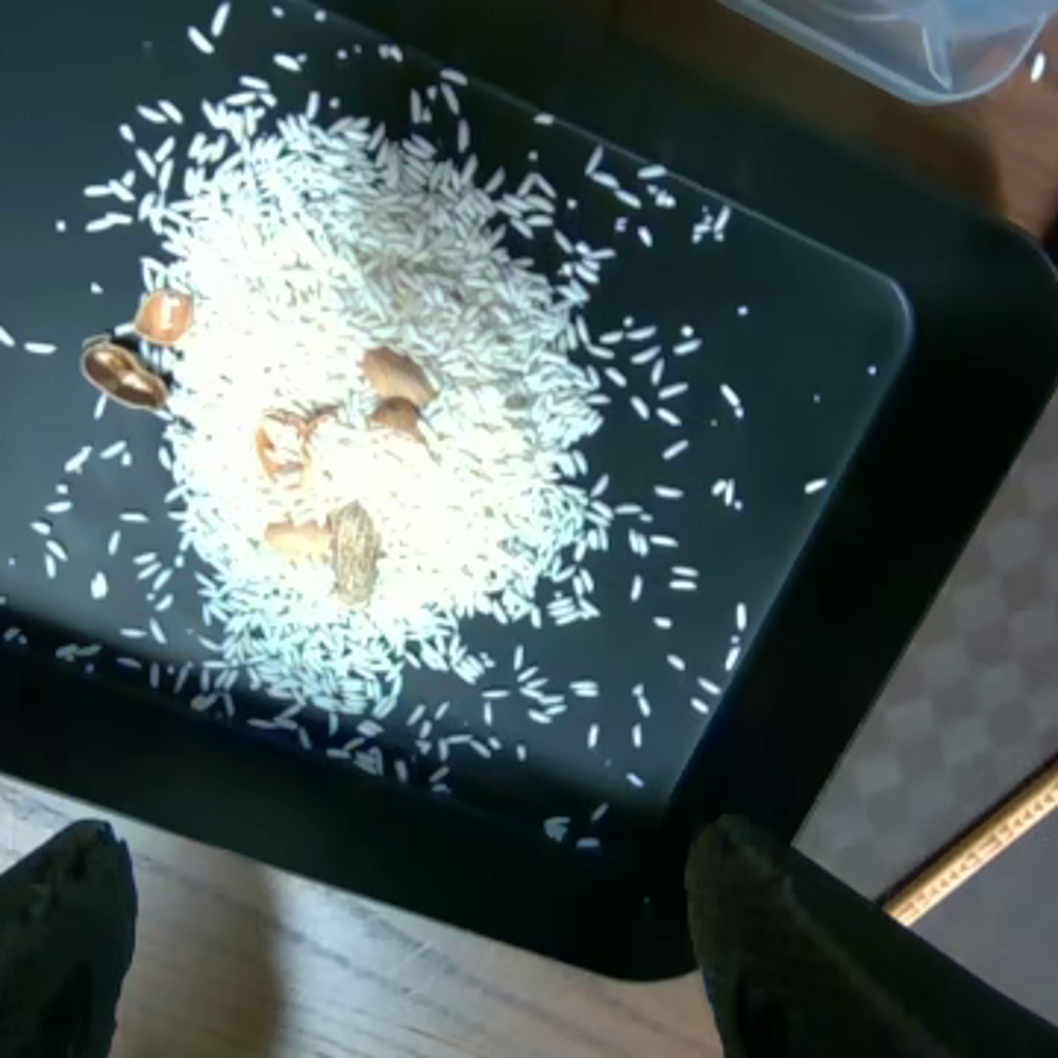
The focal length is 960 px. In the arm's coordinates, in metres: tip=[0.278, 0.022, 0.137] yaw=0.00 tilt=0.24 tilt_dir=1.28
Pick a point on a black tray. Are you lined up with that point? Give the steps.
Black tray: at (871, 298)
Spot straight below the gripper: (361, 539)
Offset right in the picture ≈ 0.121 m
Offset up in the picture ≈ 0.058 m
Picture right, in the arm's axes = (cos(yaw), sin(yaw)) = (cos(0.00), sin(0.00)) = (1.000, 0.000)
Picture up, in the arm's axes = (-sin(yaw), cos(yaw)) = (0.000, 1.000)
Move = offset right * picture right + offset up * picture up = 0.121 * (1.000, 0.000) + 0.058 * (0.000, 1.000) = (0.121, 0.058) m
Target = tip + move = (0.278, 0.022) + (0.121, 0.058) = (0.399, 0.080) m
Distance to move = sqrt(0.121^2 + 0.058^2) = 0.134 m
Lined up (within 0.02 m)? 0.134 >= 0.02, so no
